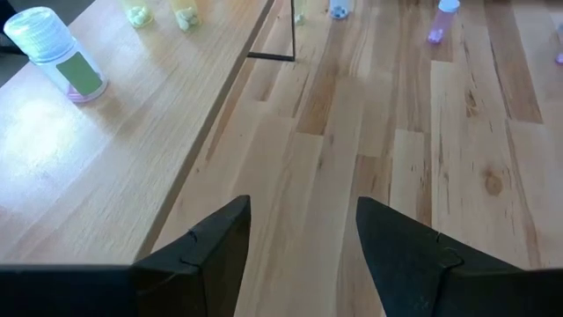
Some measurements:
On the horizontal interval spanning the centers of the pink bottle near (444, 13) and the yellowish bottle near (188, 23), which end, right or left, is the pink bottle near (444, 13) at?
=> Right
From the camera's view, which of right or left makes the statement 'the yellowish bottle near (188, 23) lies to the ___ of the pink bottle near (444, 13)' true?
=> Left
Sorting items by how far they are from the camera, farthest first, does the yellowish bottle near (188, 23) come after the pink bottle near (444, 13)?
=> Yes
